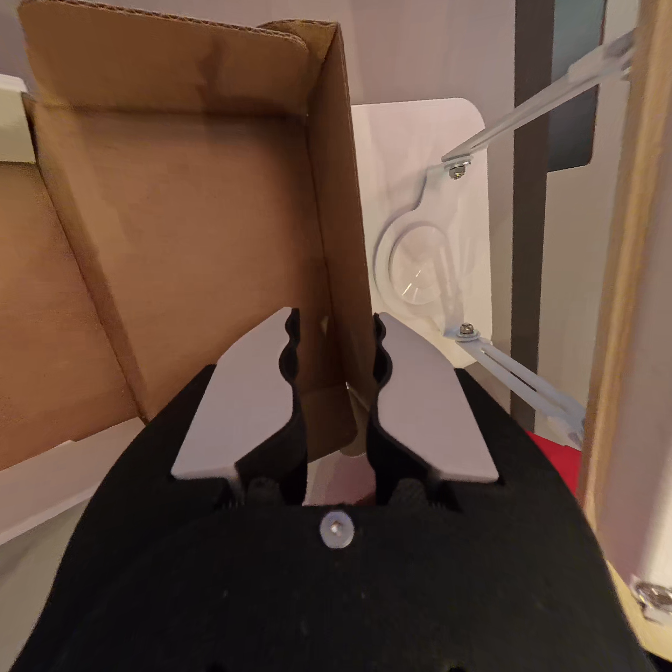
<question>How far is point (309, 133) from where the picture was taken (metres)? Roughly is fine.</question>
<answer>It's about 0.13m away.</answer>
<question>Please estimate how far point (437, 86) lies from point (173, 135). (Unit: metres) Roughly is fine.</question>
<answer>The distance is about 0.20m.</answer>
<question>Let me know the depth of point (570, 234). (Unit: metres) Roughly is fine.</question>
<answer>Approximately 0.31m.</answer>
<question>If I drew a straight line from point (570, 234) to point (289, 489), how long would it be (metres)? Roughly is fine.</question>
<answer>That's roughly 0.39m.</answer>
